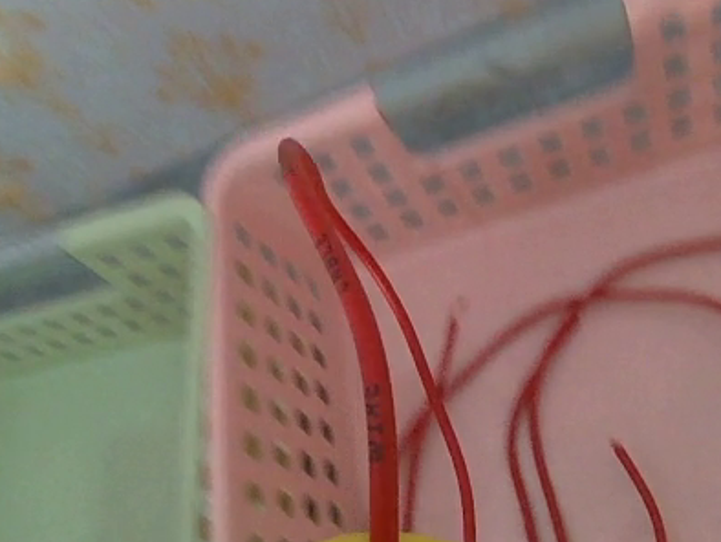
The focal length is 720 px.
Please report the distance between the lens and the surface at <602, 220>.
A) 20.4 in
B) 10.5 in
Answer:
B)
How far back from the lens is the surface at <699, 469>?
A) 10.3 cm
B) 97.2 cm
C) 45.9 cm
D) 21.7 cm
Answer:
D)
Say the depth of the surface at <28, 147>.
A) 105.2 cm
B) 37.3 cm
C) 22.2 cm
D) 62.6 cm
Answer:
B)
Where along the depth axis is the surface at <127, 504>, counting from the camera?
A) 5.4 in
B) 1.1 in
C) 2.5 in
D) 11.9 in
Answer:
D)
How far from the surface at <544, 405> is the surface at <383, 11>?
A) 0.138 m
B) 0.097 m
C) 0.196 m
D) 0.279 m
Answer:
C)
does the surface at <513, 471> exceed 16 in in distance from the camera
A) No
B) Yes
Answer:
A)
